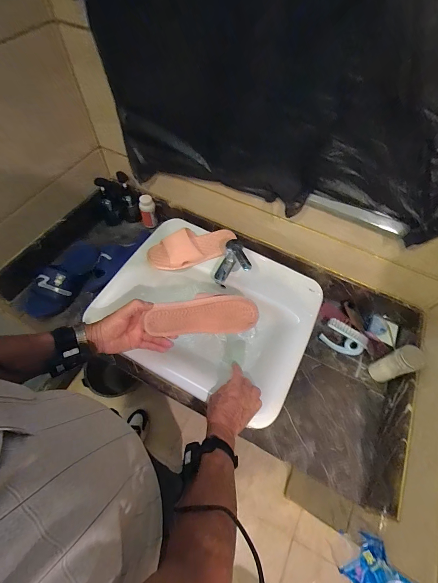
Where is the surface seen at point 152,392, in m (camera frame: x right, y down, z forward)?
(-0.354, 0.541, 1.471)

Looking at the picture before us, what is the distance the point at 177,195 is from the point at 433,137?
0.633 m

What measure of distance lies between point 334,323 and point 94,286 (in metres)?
0.695

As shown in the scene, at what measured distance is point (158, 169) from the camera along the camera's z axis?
30.96 inches

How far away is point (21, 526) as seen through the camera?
182mm

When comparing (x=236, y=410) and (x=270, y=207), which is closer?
(x=236, y=410)

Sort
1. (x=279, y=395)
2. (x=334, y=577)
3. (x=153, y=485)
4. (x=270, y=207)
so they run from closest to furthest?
(x=153, y=485), (x=279, y=395), (x=270, y=207), (x=334, y=577)

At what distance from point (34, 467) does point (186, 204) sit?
0.784 m

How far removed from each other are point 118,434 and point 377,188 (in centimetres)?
61.7

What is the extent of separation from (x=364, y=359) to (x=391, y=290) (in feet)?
0.690

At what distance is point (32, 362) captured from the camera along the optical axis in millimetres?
456

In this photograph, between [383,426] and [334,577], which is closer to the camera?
[383,426]

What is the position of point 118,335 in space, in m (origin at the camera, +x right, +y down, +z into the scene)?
(-0.200, 0.089, 0.549)

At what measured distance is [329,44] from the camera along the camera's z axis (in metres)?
0.408

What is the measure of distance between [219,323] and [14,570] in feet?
1.620

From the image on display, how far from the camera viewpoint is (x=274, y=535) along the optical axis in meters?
1.128

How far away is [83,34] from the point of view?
563 mm

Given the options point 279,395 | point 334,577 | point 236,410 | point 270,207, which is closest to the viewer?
point 236,410

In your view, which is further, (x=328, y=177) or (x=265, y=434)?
(x=265, y=434)

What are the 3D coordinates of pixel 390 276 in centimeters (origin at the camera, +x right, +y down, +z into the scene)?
(45.9, -4.0, 73.8)

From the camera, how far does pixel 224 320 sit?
629mm

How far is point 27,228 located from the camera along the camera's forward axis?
27.23 inches

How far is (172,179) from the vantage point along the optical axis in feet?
2.633
